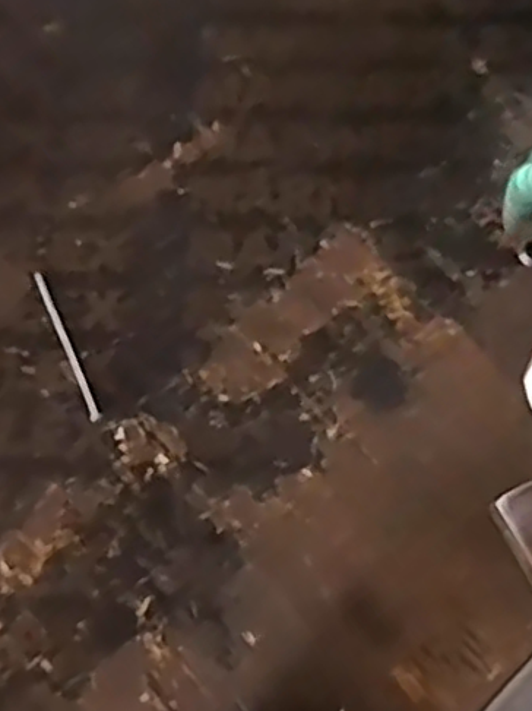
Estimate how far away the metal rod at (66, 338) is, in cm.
61.3
